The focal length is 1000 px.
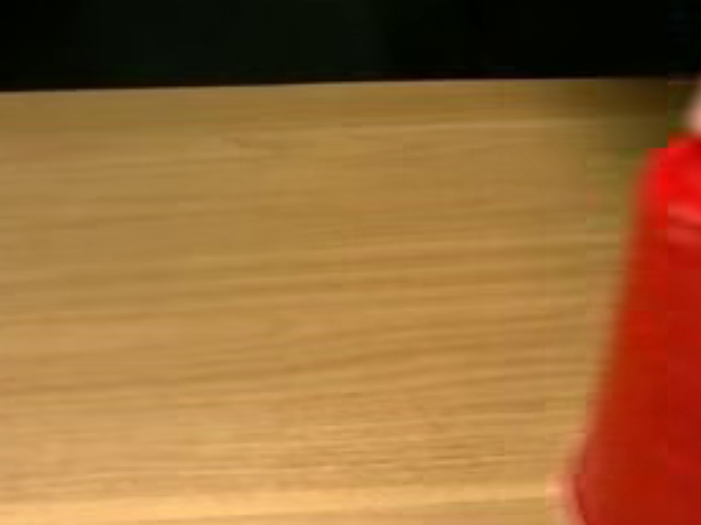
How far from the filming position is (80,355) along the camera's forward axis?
39.3 centimetres

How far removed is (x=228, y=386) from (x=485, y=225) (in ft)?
0.483

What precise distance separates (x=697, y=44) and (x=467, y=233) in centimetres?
26.1

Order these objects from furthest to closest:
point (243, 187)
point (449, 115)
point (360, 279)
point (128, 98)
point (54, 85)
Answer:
point (54, 85) > point (128, 98) > point (449, 115) > point (243, 187) > point (360, 279)

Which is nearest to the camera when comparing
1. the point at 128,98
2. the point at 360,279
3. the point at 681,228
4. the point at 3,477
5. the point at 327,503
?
the point at 681,228

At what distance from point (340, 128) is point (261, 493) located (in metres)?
0.274

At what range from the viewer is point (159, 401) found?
36.5cm

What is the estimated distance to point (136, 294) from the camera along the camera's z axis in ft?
1.399

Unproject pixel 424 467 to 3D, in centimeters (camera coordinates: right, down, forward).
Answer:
(2.4, 6.6, 32.3)

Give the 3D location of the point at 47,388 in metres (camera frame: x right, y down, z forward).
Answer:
(-0.106, 0.045, 0.377)

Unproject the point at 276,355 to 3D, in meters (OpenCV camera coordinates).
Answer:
(-0.026, 0.035, 0.381)

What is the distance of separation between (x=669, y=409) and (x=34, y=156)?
1.299ft

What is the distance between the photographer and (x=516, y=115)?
0.555 m

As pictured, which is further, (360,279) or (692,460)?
(360,279)

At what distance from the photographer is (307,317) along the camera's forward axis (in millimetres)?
401

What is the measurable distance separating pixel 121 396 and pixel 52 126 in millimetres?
258

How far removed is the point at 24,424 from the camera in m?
0.361

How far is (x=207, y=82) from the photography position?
670 millimetres

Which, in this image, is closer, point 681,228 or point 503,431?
point 681,228

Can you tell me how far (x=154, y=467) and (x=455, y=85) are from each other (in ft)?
1.109

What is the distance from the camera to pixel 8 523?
32.1 centimetres

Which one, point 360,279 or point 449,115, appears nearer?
point 360,279

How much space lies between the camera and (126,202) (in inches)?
19.56
